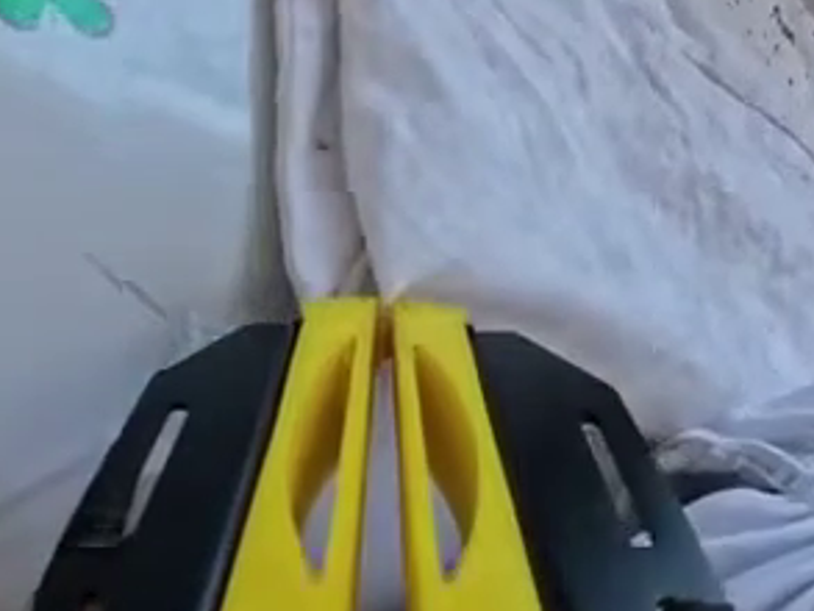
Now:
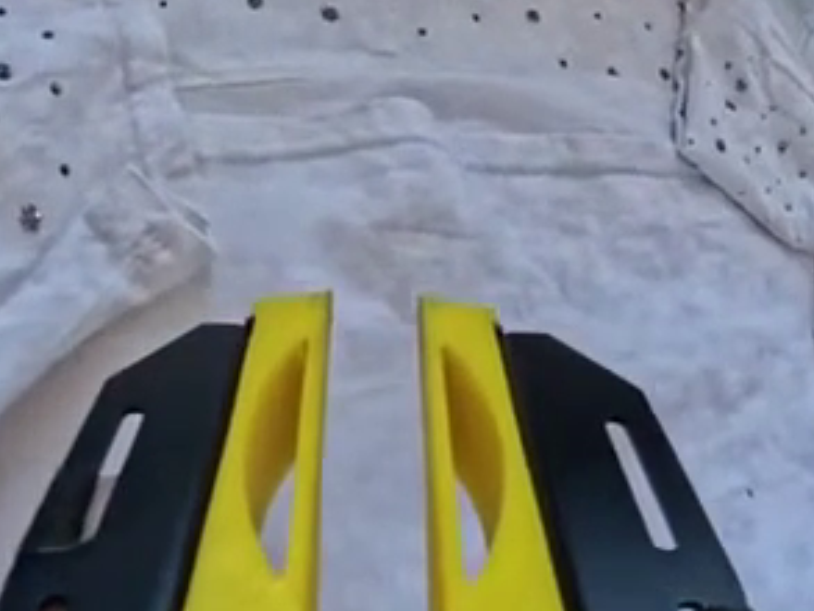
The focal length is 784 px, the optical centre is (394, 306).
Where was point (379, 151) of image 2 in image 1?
out of view
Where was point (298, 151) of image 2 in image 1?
out of view
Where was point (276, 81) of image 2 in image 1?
out of view
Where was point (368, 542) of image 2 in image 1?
[577, 182]
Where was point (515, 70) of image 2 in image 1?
out of view
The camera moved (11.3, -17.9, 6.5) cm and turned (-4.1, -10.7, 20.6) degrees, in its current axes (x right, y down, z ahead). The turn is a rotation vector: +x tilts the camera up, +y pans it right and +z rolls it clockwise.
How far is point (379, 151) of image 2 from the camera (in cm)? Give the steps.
Same point in image 1: out of view, so can't triangulate
Depth by eye ≈ 27.5 cm
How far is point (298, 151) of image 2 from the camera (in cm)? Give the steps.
Same point in image 1: out of view, so can't triangulate
Depth by eye ≈ 25.8 cm
